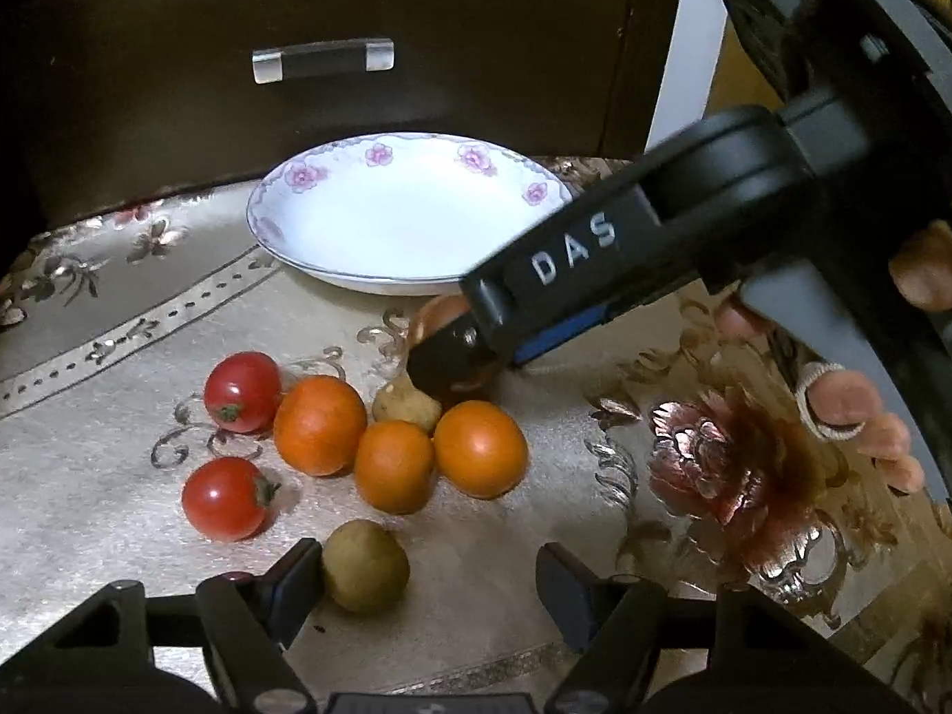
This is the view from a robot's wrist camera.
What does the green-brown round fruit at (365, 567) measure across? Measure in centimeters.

2.8

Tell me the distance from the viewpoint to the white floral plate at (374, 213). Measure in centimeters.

28.9

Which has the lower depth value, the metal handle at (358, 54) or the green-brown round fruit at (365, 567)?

green-brown round fruit

